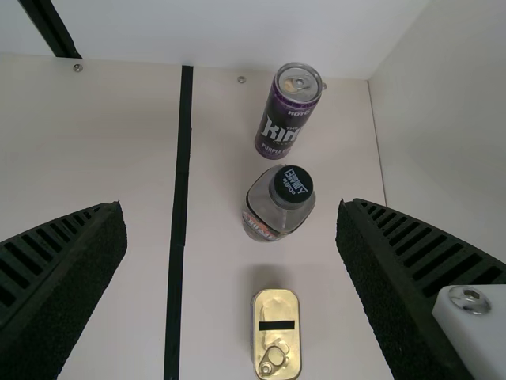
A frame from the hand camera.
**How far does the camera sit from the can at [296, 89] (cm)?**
About 34.0 cm

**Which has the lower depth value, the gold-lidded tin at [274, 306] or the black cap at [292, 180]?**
The black cap

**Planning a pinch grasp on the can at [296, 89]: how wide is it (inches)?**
About 2.0 in

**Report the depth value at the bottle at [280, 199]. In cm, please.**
About 28.7 cm

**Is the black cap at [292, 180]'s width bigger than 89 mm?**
No

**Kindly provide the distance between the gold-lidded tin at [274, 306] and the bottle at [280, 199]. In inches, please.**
About 6.0 in

